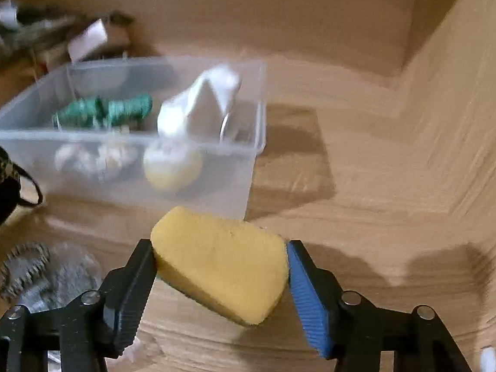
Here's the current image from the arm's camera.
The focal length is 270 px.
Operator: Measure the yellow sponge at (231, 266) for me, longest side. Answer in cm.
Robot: 6.4 cm
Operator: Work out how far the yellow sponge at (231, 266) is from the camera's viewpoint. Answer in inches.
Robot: 4.5 in
